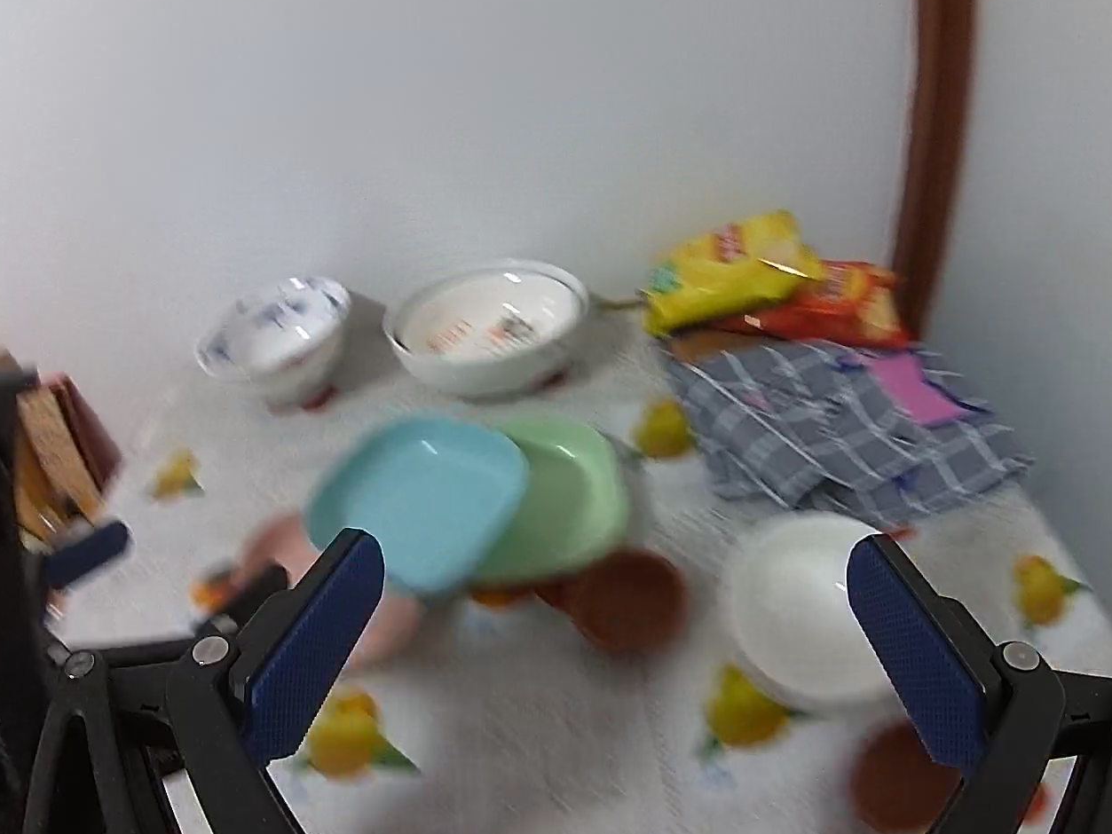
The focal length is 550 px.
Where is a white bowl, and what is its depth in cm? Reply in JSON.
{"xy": [494, 329], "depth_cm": 58.0}
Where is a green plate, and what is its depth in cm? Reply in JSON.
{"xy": [572, 517], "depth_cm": 39.2}
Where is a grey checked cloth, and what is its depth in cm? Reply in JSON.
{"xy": [844, 441], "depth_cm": 40.8}
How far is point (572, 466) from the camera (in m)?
0.434
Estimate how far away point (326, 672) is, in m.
0.076
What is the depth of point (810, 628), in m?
0.311
